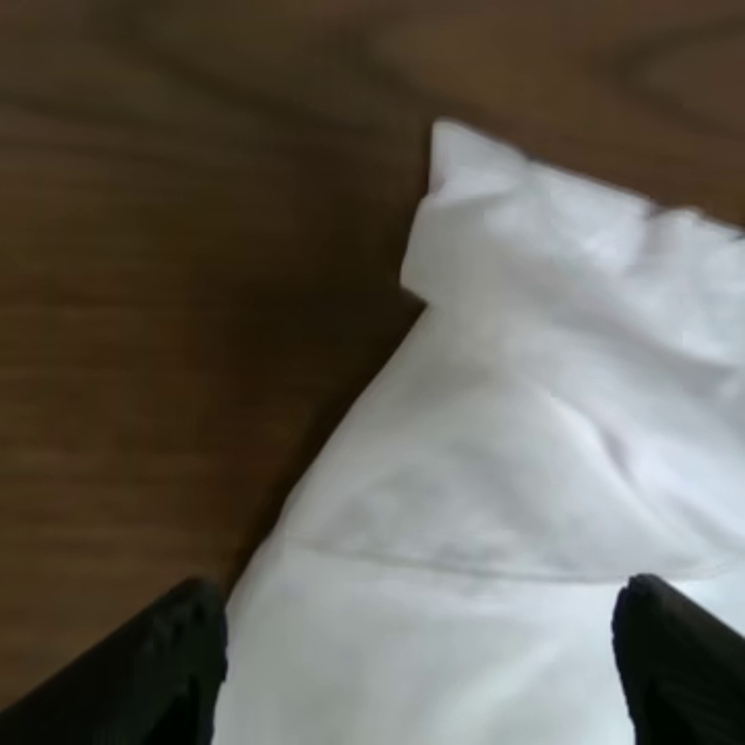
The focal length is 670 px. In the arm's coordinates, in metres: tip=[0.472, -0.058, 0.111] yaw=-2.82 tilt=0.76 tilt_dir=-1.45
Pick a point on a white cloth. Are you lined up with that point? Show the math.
White cloth: pixel (613, 425)
Where the gripper would land, going straight down: (347, 588)
Gap right in the image ≈ 0.091 m
Gap up in the image ≈ 0.055 m
Image right, in the arm's axes = (cos(yaw), sin(yaw)) = (cos(-2.82), sin(-2.82)) = (-0.949, -0.316)
Image up, in the arm's axes = (-sin(yaw), cos(yaw)) = (0.316, -0.949)
Move = gap right * image right + gap up * image up = 0.091 * (-0.949, -0.316) + 0.055 * (0.316, -0.949) = (-0.069, -0.081) m
Target = tip + move = (0.472, -0.058) + (-0.069, -0.081) = (0.403, -0.139) m
Length of the move = sqrt((-0.069)^2 + (-0.081)^2) = 0.106 m
Lined up (within 0.02 m)? 0.106 >= 0.02, so no
